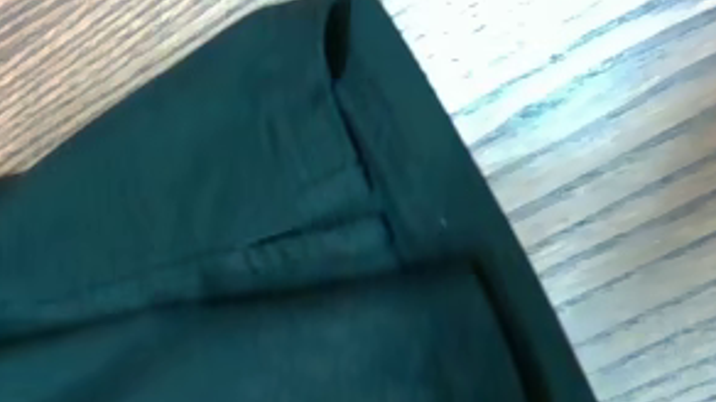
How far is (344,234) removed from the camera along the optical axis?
23.6 centimetres

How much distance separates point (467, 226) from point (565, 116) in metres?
0.040

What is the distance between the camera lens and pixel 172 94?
0.243 metres

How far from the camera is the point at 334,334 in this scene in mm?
241

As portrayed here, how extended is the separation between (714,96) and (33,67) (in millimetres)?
203

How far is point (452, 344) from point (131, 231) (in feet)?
0.352

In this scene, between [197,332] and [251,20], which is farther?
[197,332]

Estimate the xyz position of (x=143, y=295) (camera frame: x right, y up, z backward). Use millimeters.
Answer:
(-70, -31, -260)

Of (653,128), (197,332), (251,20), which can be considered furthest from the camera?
(197,332)

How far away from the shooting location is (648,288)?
0.701ft

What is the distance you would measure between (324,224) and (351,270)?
16mm

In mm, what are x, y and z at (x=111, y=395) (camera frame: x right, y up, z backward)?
(-84, -67, -270)

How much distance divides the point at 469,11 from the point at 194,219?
0.102 metres

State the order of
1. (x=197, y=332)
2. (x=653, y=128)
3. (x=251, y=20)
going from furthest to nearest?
1. (x=197, y=332)
2. (x=251, y=20)
3. (x=653, y=128)

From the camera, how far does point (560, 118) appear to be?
0.213m

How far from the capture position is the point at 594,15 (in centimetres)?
20.6

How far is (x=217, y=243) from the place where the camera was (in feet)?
0.812

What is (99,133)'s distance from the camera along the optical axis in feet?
0.831

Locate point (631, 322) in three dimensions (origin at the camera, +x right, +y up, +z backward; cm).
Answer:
(7.6, -3.4, -21.7)

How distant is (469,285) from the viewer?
0.743ft

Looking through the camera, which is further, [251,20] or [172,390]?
[172,390]

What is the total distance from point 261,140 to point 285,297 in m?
0.049

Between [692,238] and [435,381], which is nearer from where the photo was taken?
[692,238]
